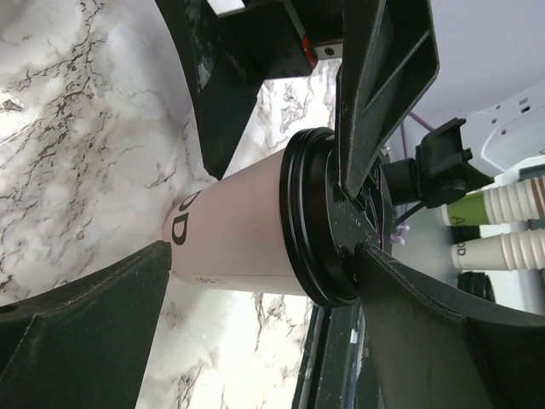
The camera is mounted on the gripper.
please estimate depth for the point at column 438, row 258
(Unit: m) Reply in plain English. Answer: 0.714 meters from the camera.
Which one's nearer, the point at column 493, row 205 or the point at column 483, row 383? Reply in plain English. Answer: The point at column 483, row 383.
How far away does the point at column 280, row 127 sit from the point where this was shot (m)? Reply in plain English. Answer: About 0.340 meters from the camera.
